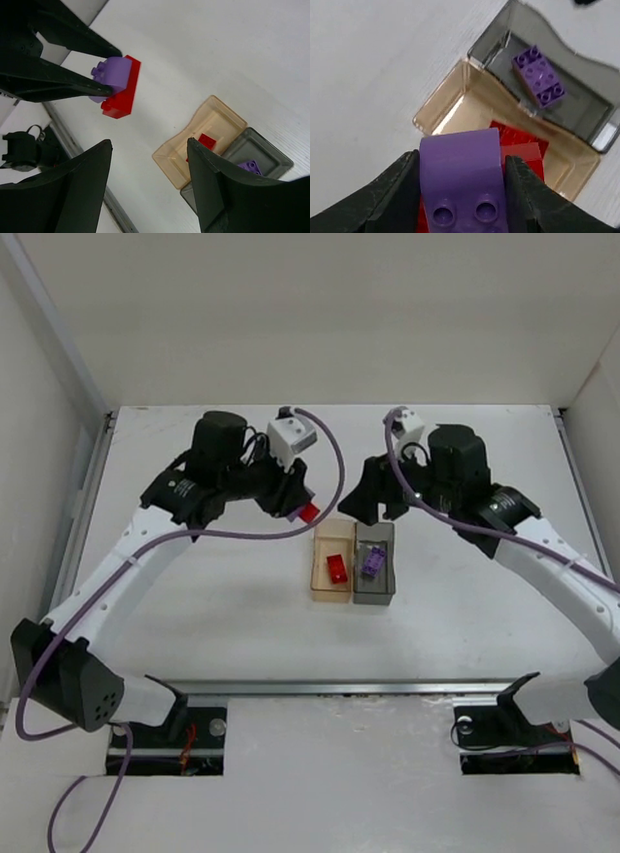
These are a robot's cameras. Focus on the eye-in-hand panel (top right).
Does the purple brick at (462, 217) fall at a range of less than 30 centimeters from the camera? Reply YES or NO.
YES.
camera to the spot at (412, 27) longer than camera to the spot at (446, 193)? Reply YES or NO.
YES.
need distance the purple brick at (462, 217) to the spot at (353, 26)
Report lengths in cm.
34.3 centimeters.
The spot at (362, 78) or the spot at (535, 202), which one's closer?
The spot at (535, 202).
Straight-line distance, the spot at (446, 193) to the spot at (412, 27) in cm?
32.0 centimeters.
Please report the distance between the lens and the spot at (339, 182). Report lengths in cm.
39.9 centimeters.
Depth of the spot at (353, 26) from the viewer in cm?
43.3 centimeters.
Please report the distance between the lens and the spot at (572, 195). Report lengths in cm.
39.4 centimeters.
